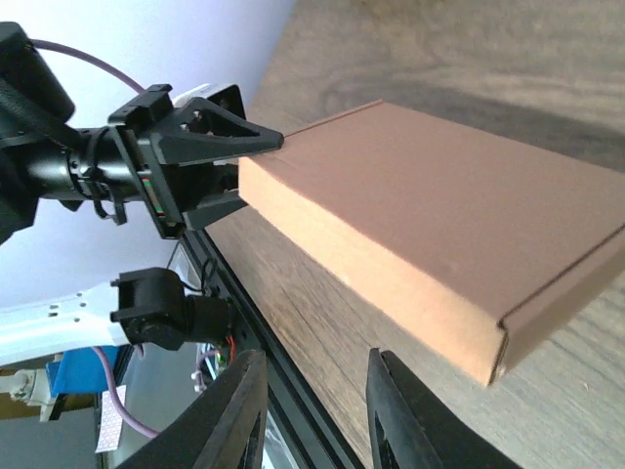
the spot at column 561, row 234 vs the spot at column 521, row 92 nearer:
spot at column 561, row 234
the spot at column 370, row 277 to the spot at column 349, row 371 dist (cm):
21
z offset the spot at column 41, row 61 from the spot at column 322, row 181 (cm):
4
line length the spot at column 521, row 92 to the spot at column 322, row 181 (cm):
19
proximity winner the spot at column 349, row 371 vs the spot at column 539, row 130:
spot at column 539, row 130
